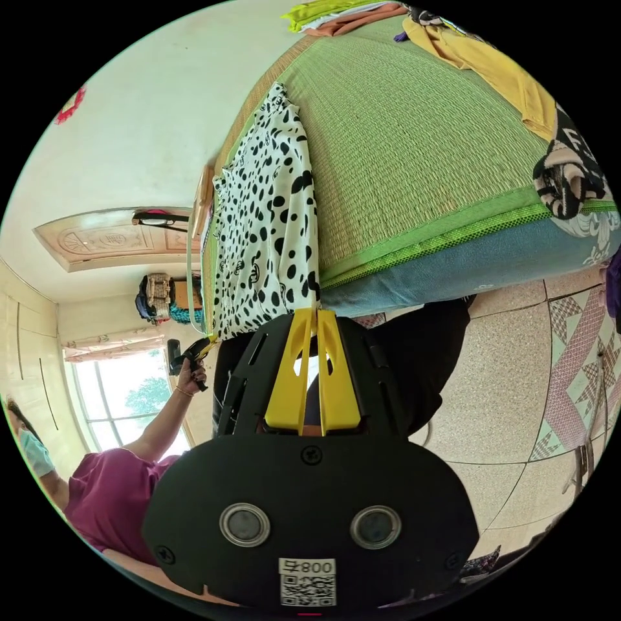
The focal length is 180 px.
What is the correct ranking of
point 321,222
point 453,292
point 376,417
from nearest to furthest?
point 376,417 → point 453,292 → point 321,222

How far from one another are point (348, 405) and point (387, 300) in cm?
11.4

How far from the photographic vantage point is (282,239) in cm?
21.4

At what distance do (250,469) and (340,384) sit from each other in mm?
47

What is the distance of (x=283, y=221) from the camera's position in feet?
0.699

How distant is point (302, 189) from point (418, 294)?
0.550 feet

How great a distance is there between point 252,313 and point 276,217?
16.1cm

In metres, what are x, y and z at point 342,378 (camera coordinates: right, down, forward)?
(0.013, 0.027, 0.074)

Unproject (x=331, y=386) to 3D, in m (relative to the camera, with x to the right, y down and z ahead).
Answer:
(0.008, 0.030, 0.071)

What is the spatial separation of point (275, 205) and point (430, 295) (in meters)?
0.214

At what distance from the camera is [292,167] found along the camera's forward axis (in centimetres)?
19.4

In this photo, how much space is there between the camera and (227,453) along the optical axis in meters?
0.042

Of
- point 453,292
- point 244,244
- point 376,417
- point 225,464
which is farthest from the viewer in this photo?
point 244,244

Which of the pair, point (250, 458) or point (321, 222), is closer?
point (250, 458)

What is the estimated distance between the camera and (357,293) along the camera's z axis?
15.9cm

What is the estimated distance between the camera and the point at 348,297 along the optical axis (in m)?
0.166

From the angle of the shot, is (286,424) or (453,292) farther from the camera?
(453,292)

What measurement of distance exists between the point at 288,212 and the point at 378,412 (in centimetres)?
22.1

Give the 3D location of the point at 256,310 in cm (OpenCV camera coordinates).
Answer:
(-9.1, -0.6, 28.5)

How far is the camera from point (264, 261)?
26.3 centimetres

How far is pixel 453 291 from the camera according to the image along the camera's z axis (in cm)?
11.8

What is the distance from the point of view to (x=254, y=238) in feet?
0.898

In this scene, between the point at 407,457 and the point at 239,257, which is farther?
the point at 239,257
